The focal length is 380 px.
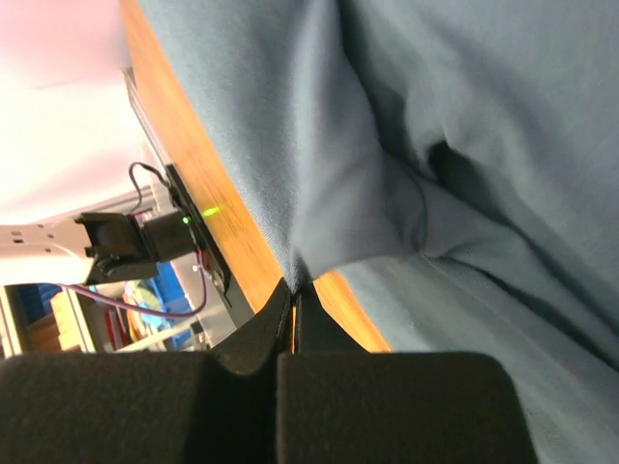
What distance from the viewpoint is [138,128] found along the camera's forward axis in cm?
68.1

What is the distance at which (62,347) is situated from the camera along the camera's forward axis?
1.871 m

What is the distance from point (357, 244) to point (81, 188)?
0.804m

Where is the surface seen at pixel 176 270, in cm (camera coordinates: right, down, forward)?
(-33.3, 8.7, 94.2)

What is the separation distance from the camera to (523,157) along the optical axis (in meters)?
0.101

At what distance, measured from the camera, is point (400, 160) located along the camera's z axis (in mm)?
134

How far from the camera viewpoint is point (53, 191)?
2.402 feet

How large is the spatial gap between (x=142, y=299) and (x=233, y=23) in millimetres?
1997

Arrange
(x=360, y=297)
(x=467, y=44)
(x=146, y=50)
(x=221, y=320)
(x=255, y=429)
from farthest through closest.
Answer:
(x=221, y=320) > (x=146, y=50) > (x=360, y=297) > (x=467, y=44) > (x=255, y=429)

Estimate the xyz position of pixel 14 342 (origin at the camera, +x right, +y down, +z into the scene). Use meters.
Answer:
(-1.398, 0.509, 1.782)

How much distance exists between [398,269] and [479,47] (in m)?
0.083

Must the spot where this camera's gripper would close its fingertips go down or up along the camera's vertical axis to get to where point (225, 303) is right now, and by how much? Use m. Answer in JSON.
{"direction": "down", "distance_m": 0.078}

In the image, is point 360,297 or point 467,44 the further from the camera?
point 360,297

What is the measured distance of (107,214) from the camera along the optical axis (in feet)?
1.558

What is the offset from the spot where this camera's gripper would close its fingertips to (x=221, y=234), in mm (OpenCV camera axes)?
(-98, -20, 290)

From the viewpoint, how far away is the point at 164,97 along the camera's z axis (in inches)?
17.00

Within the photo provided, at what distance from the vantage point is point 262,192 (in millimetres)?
140

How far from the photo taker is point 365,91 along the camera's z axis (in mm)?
141

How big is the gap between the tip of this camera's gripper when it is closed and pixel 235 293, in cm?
34.6

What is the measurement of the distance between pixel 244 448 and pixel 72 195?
862mm

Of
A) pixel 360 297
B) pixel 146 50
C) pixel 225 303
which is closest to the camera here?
pixel 360 297

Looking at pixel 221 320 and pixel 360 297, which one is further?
pixel 221 320

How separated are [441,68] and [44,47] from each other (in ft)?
1.952

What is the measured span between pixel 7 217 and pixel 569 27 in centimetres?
90.4

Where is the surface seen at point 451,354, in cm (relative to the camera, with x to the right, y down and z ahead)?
(1.2, 1.1, 3.4)

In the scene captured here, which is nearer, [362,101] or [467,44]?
[467,44]

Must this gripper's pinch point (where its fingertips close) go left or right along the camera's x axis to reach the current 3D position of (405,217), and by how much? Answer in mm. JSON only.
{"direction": "right", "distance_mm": 35}
